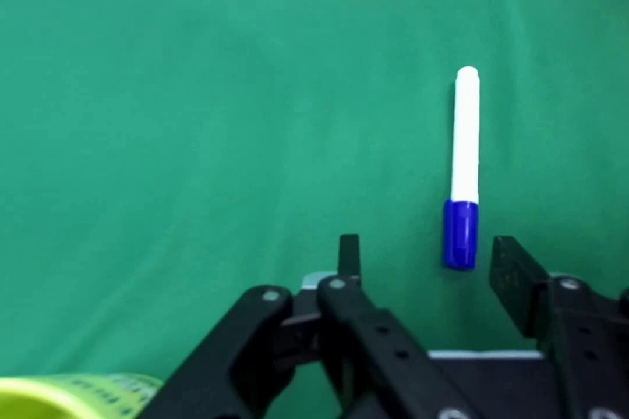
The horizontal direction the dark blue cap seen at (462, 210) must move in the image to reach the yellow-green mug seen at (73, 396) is left.
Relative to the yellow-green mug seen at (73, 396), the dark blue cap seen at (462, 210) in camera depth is farther.
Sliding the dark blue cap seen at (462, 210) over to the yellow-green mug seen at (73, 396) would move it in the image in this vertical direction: down.
